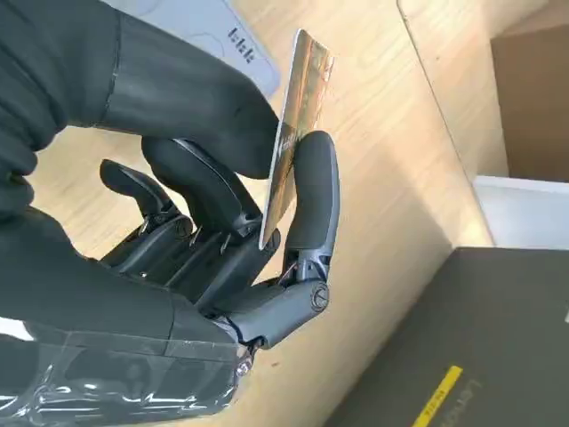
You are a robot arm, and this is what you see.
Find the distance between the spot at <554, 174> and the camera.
Approx. 474 millimeters.
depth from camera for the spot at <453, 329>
Approx. 366 millimeters.
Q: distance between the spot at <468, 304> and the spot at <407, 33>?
Approx. 273 millimeters.
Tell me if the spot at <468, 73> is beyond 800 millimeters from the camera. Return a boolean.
False
